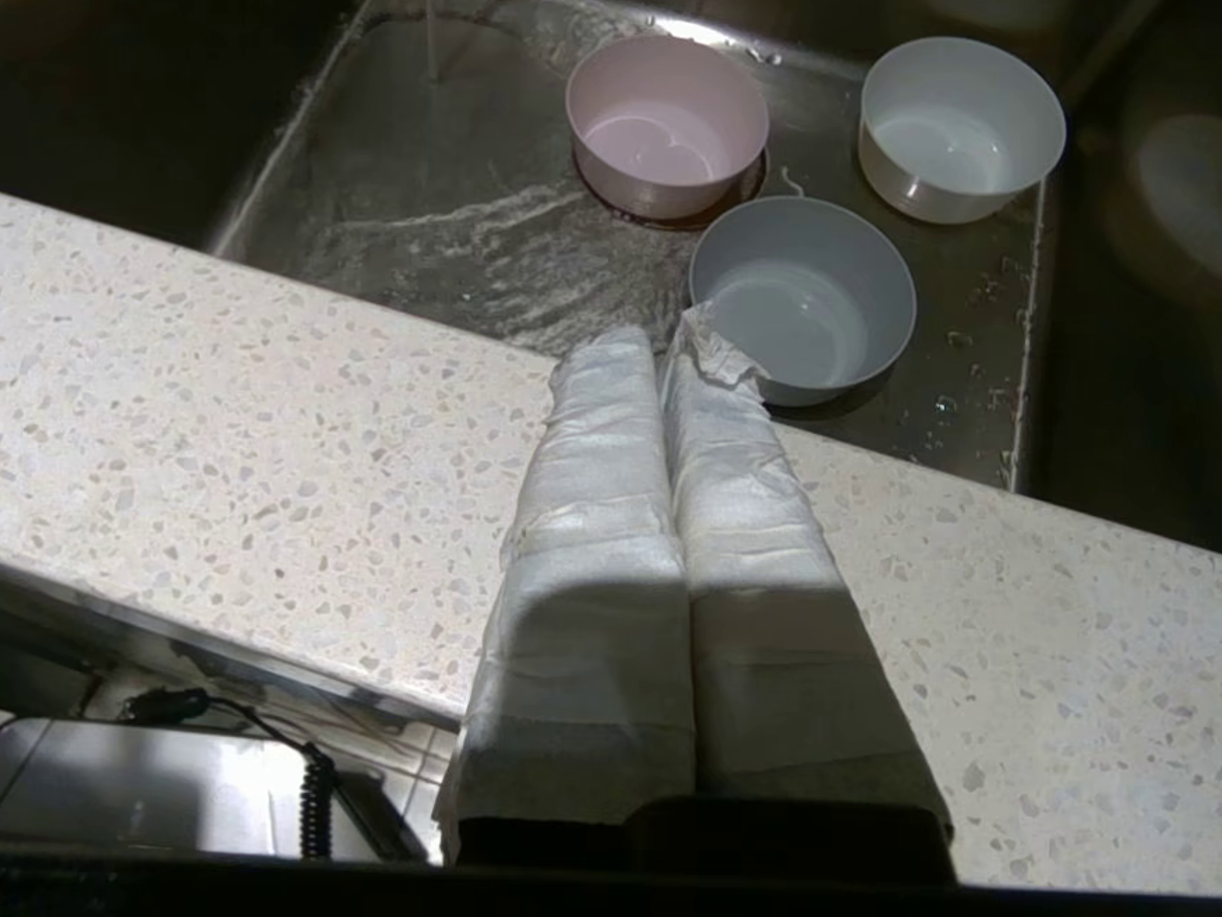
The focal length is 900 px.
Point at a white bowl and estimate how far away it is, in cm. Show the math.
Position in the image: (963, 119)
Endpoints: (861, 124), (1064, 138)
Size in the image = √((1064 − 861)² + (138 − 124)²) = 203 px
Physical size ≈ 11.3 cm
Depth = focal length × physical size ÷ size in the image = 900 × 11.3 ÷ 203 = 50.1 cm
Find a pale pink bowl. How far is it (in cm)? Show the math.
Position in the image: (666, 105)
Endpoints: (573, 138), (765, 114)
Size in the image = √((765 − 573)² + (138 − 114)²) = 193 px
Physical size ≈ 11.6 cm
Depth = focal length × physical size ÷ size in the image = 900 × 11.6 ÷ 193 = 54.1 cm
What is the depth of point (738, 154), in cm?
53.4
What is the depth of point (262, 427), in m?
0.235
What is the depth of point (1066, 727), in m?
0.210
